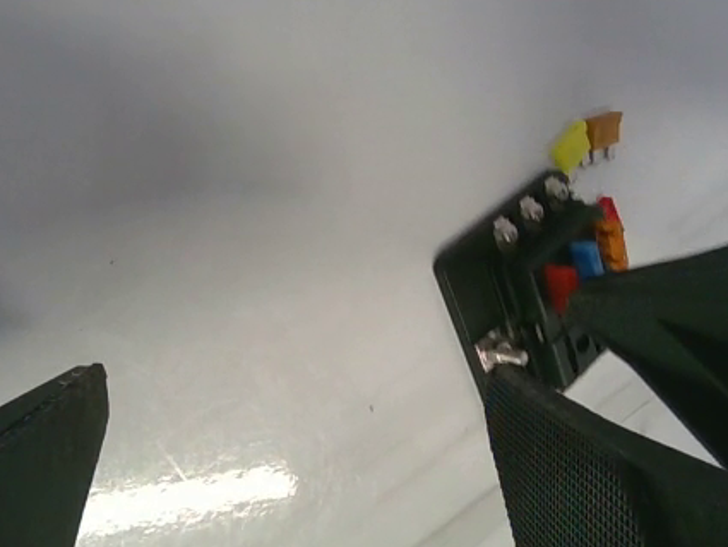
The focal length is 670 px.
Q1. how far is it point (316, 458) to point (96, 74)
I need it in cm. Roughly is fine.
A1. roughly 13 cm

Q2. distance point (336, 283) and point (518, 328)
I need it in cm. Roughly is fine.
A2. Around 7 cm, point to point.

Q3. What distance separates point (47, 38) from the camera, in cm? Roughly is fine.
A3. About 15 cm.

